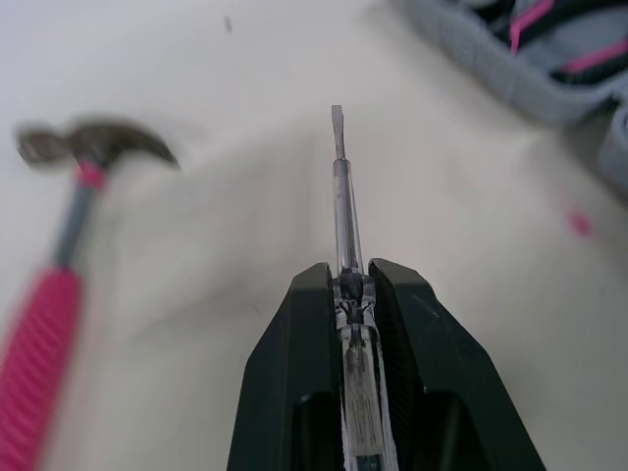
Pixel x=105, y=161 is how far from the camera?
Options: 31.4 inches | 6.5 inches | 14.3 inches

6.5 inches

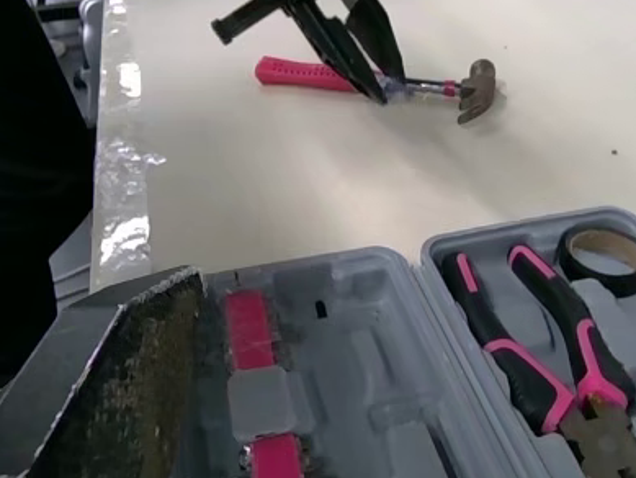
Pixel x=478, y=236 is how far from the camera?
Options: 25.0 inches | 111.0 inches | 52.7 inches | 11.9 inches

11.9 inches

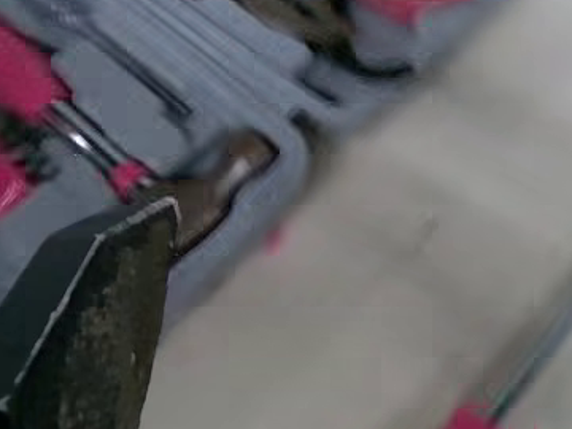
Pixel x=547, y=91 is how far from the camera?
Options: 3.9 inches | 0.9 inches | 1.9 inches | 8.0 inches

8.0 inches

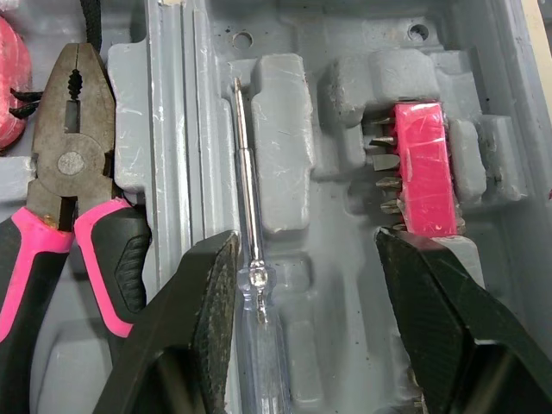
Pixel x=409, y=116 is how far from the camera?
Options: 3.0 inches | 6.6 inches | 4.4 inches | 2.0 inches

4.4 inches

